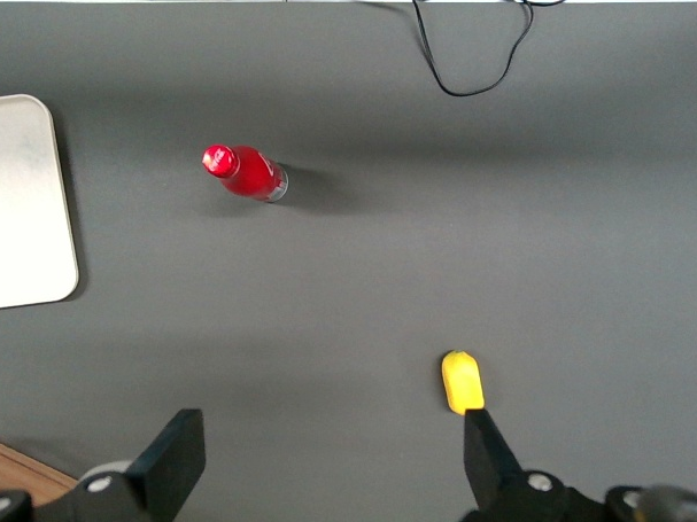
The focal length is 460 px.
camera to point x=253, y=372 distance pls
Answer in cm. Reply in plain English.
Answer:
Point x=253, y=372 lies at roughly 63.4cm from the camera.
Say the depth of point x=395, y=320. Answer in cm. Reply in plain English.
Answer:
The camera sees point x=395, y=320 at a depth of 61.7cm.
Depth estimate for point x=182, y=165, please. Answer in cm. Reply in plain English.
Answer:
By my estimate, point x=182, y=165 is 60.9cm from the camera.
What is the direct line distance between point x=392, y=412 and point x=395, y=320 in cm? Reply in plain English.
Answer:
Measured point to point, point x=392, y=412 and point x=395, y=320 are 13.0cm apart.
